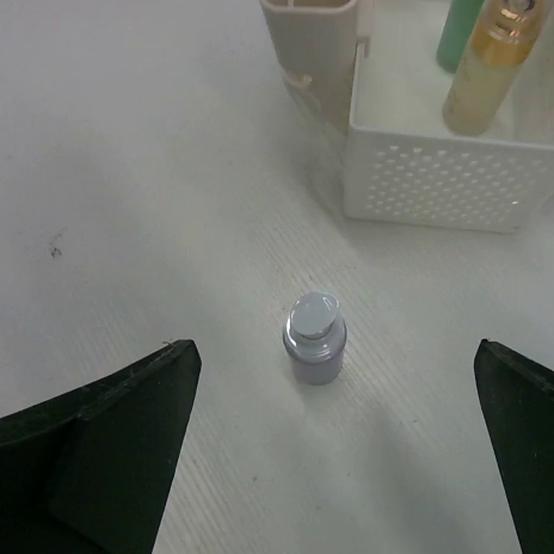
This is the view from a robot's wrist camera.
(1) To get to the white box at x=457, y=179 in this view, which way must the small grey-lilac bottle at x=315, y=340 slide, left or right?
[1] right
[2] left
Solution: 1
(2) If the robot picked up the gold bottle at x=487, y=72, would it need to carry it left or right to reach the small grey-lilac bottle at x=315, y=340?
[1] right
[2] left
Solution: 2
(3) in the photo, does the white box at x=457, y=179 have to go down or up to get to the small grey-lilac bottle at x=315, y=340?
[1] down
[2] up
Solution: 1
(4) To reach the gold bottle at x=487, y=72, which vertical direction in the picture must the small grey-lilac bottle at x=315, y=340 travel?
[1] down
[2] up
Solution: 2
